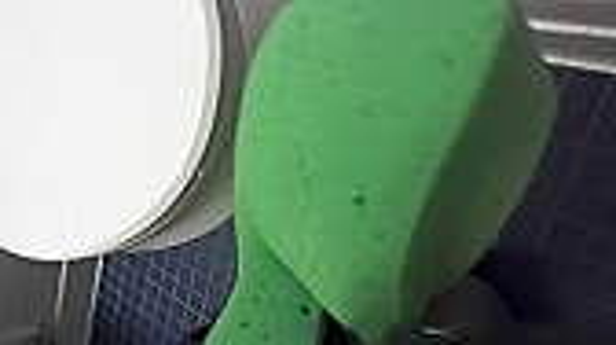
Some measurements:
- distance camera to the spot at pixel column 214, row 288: 81.6 cm
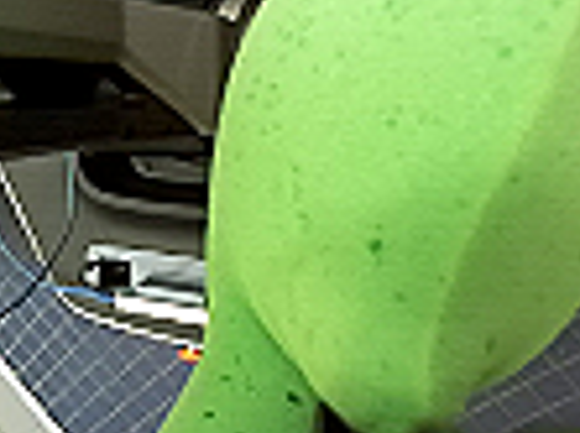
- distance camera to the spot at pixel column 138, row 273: 46.1 cm
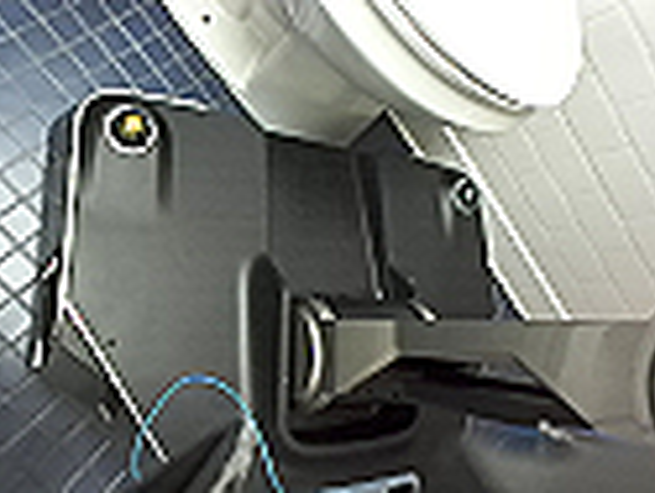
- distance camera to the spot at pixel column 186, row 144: 55.1 cm
